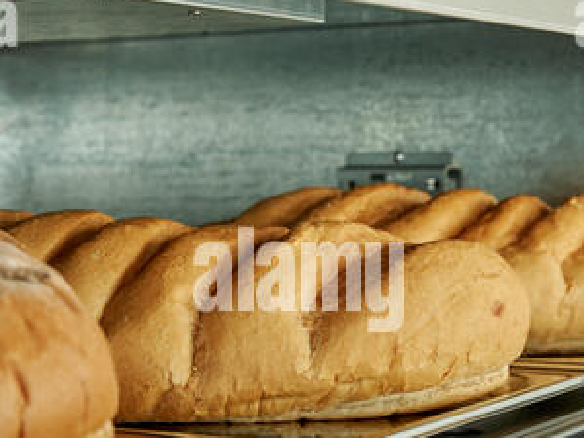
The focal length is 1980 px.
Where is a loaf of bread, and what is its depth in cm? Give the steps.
Pixel: (292, 339)
Opposite edges: (10, 233), (526, 335)
Size in pixels = sqrt((526 - 10)^2 + (335 - 233)^2) = 526 px
Physical size: about 22.0 cm
Distance from the camera = focal length * physical size / size in pixels = 1980 * 22.0 / 526 = 82.8 cm
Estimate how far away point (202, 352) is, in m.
0.82
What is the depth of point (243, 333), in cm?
81.5
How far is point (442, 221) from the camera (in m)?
1.05
